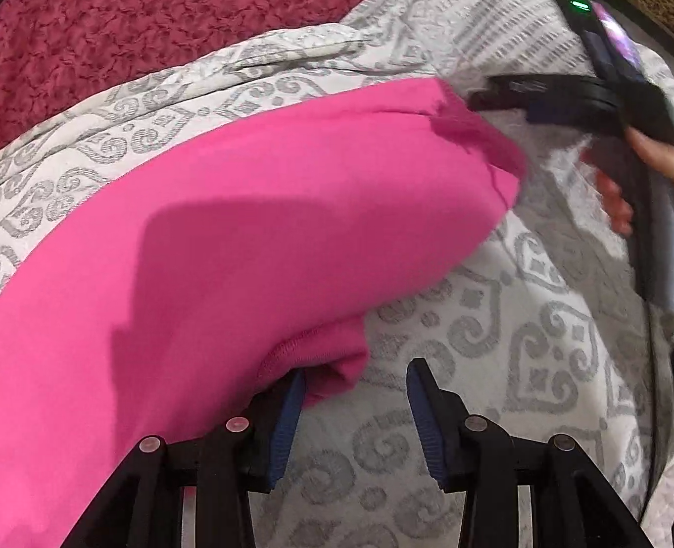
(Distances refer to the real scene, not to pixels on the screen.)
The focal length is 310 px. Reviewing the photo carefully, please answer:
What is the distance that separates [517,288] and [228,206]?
0.533 feet

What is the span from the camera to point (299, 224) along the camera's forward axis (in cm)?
13.1

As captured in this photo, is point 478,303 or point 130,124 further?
point 130,124

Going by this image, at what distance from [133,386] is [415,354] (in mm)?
119

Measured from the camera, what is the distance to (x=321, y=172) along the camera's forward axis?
0.148 meters

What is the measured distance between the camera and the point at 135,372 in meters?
0.095

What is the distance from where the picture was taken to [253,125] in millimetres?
165

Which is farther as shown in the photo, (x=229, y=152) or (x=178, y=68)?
(x=178, y=68)

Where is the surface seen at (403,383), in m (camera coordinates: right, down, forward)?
(0.028, 0.046, 0.119)

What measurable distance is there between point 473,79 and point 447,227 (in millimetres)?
225

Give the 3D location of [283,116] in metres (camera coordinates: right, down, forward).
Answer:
(-0.035, -0.100, 0.172)

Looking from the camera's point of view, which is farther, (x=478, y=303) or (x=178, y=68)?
(x=178, y=68)

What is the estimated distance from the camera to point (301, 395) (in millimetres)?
102

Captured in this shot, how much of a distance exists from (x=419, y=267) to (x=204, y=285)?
9.5cm

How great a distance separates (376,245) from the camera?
135mm

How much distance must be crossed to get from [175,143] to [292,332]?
17.3 cm

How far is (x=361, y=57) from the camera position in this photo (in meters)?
0.279

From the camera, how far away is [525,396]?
4.96 inches

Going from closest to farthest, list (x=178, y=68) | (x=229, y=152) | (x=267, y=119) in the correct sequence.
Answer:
(x=229, y=152) → (x=267, y=119) → (x=178, y=68)

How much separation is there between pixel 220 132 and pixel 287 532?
0.201 m

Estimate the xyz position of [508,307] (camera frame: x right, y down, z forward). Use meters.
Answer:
(0.094, 0.018, 0.148)

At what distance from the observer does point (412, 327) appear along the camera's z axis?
0.440 ft

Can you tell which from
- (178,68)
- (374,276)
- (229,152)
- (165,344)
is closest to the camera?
(165,344)
